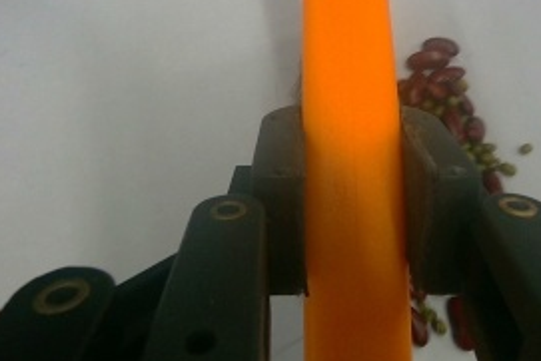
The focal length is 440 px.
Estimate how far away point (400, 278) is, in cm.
8.2
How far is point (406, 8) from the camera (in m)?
0.18
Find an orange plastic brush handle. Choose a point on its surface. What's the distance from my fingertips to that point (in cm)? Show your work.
Where the fingertips would meet: pixel (349, 172), depth ≈ 11.2 cm
Orange plastic brush handle: pixel (358, 348), depth ≈ 7.9 cm
Forward = object depth - fingertip depth = 7.9 - 11.2 = -3.3 cm
Right of the fingertips ≈ -0.1 cm
Down from the fingertips ≈ 3.0 cm
Straight-line distance = √(forward² + right² + down²) = √((-3.3)² + (-0.1)² + 3.0²) = 4.5 cm
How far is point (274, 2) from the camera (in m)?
0.18
